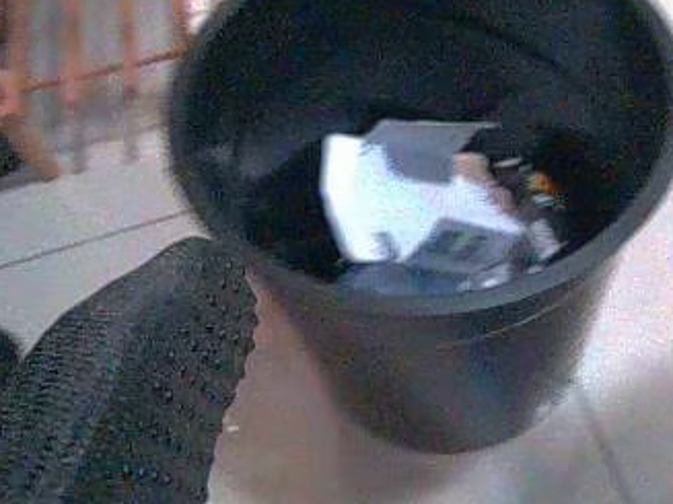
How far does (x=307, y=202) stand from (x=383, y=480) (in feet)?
0.583

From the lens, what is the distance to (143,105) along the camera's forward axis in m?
0.686

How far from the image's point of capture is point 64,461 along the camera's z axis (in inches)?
2.56

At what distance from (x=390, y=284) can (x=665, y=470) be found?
0.670 feet

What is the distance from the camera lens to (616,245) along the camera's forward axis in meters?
0.318

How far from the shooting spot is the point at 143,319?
78 mm

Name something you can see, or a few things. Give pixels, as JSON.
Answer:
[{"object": "bin", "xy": [431, 334]}]

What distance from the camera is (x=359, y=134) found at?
52.8 cm

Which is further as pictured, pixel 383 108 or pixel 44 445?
pixel 383 108

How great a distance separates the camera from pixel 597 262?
0.320 meters

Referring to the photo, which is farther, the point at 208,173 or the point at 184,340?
the point at 208,173

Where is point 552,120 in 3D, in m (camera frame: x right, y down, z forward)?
(0.129, -0.079, 0.486)

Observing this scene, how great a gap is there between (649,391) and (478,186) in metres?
0.175

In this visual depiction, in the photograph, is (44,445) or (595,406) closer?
(44,445)

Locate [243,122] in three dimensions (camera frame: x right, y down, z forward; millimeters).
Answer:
(-49, -69, 450)

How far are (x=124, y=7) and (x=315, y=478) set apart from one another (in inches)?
16.85

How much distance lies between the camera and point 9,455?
6.6cm

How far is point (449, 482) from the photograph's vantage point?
51.6 centimetres
